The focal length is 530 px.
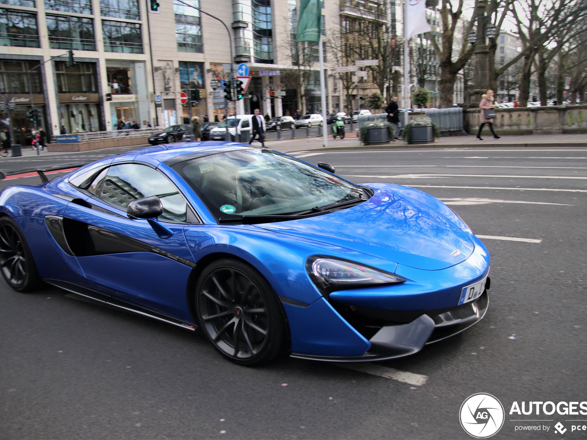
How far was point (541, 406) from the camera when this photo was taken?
8.42 ft

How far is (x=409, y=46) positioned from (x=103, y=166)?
54.0 m

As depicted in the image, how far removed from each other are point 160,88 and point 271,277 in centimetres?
5422

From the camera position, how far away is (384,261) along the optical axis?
290 cm

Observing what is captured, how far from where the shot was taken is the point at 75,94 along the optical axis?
4670 centimetres

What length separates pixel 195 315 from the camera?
3.40 metres

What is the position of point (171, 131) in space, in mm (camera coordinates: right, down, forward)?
(-8539, -6191, 37313)

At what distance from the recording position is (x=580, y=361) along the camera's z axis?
298cm

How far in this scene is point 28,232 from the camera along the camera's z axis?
15.2 ft

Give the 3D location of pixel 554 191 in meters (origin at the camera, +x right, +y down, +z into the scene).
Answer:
(4.23, -0.47, 8.63)

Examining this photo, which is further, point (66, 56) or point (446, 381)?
point (66, 56)

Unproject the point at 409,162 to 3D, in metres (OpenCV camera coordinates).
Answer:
(3.28, -1.64, 15.06)

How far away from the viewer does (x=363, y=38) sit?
153 ft

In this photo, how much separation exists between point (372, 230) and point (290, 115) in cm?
6953

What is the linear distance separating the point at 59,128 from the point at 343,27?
29038mm

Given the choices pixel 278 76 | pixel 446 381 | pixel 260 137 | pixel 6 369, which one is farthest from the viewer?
pixel 278 76

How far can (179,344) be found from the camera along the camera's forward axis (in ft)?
11.7

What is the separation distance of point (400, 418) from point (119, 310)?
2.61 m

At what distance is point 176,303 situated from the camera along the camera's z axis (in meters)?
3.46

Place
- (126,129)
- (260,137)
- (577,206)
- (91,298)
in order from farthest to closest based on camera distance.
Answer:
(126,129) → (260,137) → (577,206) → (91,298)

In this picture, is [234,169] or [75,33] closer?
[234,169]

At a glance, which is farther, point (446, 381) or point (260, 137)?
point (260, 137)

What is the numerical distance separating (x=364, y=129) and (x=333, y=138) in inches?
322
